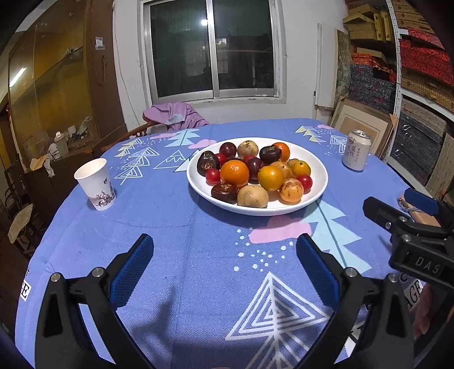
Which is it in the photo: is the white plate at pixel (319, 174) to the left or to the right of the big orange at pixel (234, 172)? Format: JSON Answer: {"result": "right"}
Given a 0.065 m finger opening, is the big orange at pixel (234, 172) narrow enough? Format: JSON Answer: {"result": true}
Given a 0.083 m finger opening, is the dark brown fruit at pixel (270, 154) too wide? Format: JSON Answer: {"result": false}
